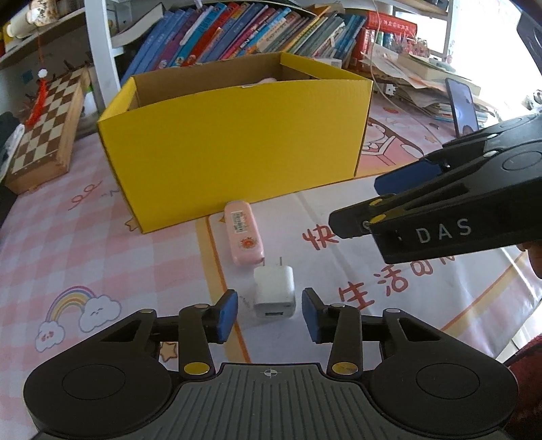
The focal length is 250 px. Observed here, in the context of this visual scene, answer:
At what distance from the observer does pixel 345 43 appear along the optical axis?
0.531 meters

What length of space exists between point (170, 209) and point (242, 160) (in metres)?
0.079

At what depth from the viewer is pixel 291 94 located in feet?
0.588

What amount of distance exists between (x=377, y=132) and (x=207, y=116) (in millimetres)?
321

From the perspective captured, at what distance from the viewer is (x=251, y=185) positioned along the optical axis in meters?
0.234

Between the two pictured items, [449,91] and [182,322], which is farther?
[449,91]

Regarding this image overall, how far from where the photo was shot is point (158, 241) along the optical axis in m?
0.218

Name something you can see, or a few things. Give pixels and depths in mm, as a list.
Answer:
- pink patterned table cover (101, 244): 215 mm
- white charger (274, 292): 158 mm
- pink case (243, 233): 199 mm
- yellow box (233, 149): 198 mm

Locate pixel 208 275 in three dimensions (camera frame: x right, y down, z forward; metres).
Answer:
(-0.050, 0.034, 0.195)

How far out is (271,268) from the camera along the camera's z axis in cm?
17.0

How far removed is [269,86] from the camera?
16.8cm

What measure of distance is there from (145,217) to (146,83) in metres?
0.225

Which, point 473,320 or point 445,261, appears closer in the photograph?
point 473,320

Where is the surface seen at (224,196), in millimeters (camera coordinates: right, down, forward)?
(-44, -35, 230)

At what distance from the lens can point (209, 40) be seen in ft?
1.454

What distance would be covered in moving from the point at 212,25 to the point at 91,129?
37.9 centimetres

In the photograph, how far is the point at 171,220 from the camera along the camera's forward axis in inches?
8.88

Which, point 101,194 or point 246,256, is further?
point 101,194
